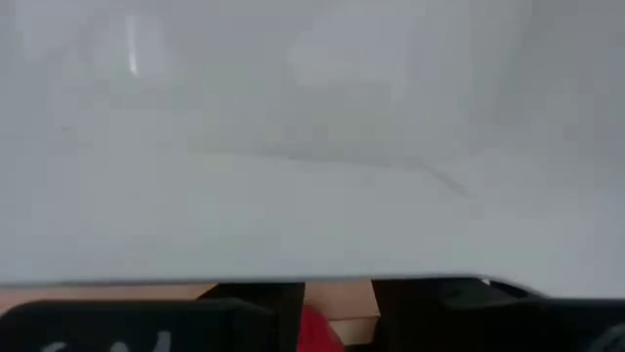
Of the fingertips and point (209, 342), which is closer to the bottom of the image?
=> point (209, 342)
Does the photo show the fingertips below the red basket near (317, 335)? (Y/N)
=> N
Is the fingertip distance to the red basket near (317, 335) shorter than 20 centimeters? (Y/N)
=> Y
